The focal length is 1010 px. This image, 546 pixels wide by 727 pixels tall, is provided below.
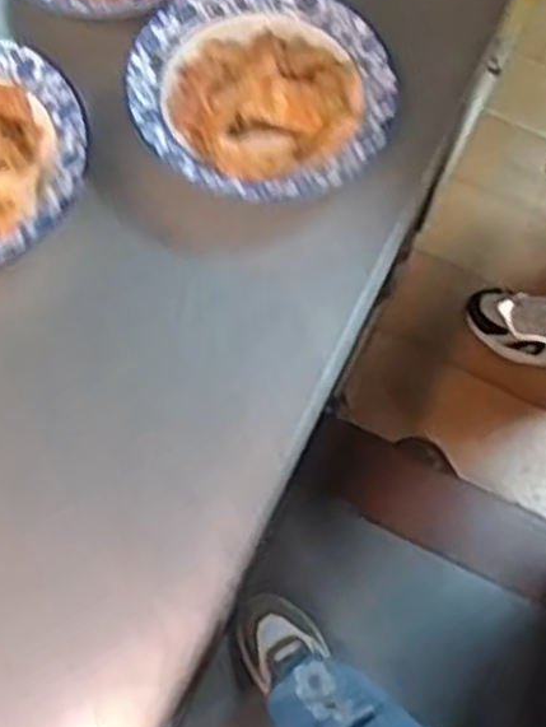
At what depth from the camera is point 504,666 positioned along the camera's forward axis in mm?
1275

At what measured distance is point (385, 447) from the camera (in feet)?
4.42

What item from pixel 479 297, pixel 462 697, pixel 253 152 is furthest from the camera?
pixel 479 297

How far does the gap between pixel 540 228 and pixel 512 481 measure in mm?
393

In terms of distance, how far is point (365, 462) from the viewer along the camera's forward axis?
1.34 m

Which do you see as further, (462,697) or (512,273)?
(512,273)

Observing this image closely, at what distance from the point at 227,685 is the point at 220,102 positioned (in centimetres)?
82.2

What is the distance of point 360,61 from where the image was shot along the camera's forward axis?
64.9cm

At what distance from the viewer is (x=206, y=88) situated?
0.63 m

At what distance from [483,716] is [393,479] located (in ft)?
0.96

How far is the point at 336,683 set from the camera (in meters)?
1.15

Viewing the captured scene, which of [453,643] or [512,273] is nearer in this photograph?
[453,643]

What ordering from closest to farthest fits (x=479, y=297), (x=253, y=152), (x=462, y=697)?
(x=253, y=152) → (x=462, y=697) → (x=479, y=297)

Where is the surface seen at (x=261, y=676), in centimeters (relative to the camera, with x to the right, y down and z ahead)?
(-1.2, 35.2, 122.0)

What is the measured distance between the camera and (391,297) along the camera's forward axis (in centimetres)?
141.3

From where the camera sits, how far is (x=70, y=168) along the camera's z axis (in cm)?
61.1

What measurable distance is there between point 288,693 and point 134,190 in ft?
2.22

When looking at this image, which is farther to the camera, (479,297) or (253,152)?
(479,297)

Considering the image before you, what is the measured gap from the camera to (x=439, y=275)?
1.42m

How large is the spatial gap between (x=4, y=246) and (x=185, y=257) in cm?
12.2

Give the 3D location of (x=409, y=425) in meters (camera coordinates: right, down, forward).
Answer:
(0.181, 0.081, 1.357)

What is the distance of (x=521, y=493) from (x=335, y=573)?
0.27 m

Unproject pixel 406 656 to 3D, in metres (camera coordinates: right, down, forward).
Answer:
(0.163, 0.349, 1.277)
